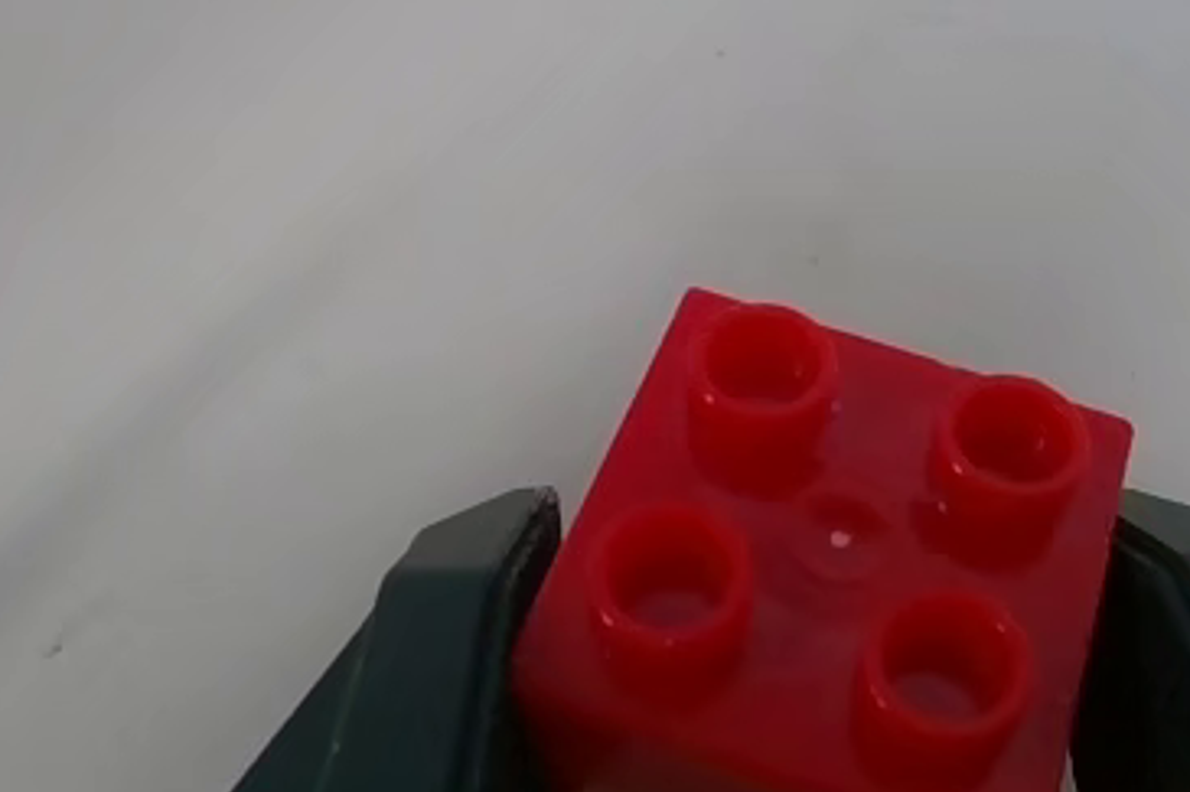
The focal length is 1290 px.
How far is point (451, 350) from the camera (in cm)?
13.1
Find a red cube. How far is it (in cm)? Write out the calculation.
Pixel: (833, 630)
Opposite edges: (569, 538), (1067, 733)
Apparent size = sqrt((1067 - 569)^2 + (733 - 538)^2) = 535 px
Real size: about 3.1 cm
Distance = focal length * real size / apparent size = 1290 * 3.1 / 535 = 7.5 cm
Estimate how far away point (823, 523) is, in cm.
8.0
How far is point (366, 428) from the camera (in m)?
0.125
